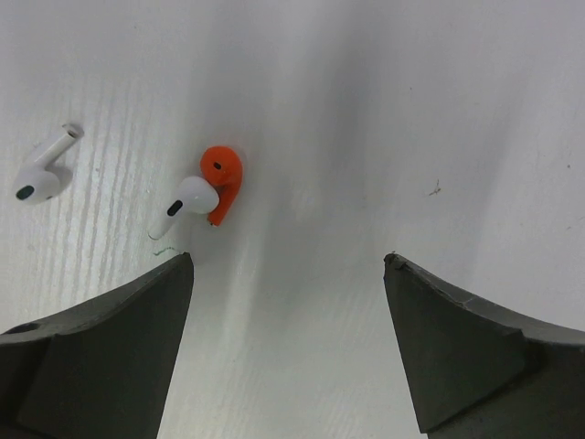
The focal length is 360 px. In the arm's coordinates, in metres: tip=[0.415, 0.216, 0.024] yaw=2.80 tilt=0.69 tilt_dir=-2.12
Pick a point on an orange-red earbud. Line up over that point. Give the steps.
Orange-red earbud: pixel (220, 164)
Spot straight below the gripper: (283, 252)
Gap right in the image ≈ -0.026 m
Gap up in the image ≈ 0.041 m
Image right, in the arm's axes = (cos(yaw), sin(yaw)) = (cos(2.80), sin(2.80)) = (-0.942, 0.335)
Image up, in the arm's axes = (-sin(yaw), cos(yaw)) = (-0.335, -0.942)
Move = gap right * image right + gap up * image up = -0.026 * (-0.942, 0.335) + 0.041 * (-0.335, -0.942) = (0.011, -0.047) m
New position = tip + move = (0.415, 0.216) + (0.011, -0.047) = (0.426, 0.169) m
Distance to move = sqrt(0.011^2 + (-0.047)^2) = 0.048 m
Lined up before the move (within 0.02 m)? 0.048 >= 0.02, so no
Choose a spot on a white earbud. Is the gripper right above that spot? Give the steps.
White earbud: pixel (37, 185)
Spot straight below the gripper: (283, 252)
Gap right in the image ≈ -0.090 m
Gap up in the image ≈ 0.034 m
Image right, in the arm's axes = (cos(yaw), sin(yaw)) = (cos(2.80), sin(2.80)) = (-0.942, 0.335)
Image up, in the arm's axes = (-sin(yaw), cos(yaw)) = (-0.335, -0.942)
Move = gap right * image right + gap up * image up = -0.090 * (-0.942, 0.335) + 0.034 * (-0.335, -0.942) = (0.073, -0.062) m
New position = tip + move = (0.415, 0.216) + (0.073, -0.062) = (0.488, 0.154) m
Distance to move = sqrt(0.073^2 + (-0.062)^2) = 0.096 m
Lined up (within 0.02 m)? 0.096 >= 0.02, so no
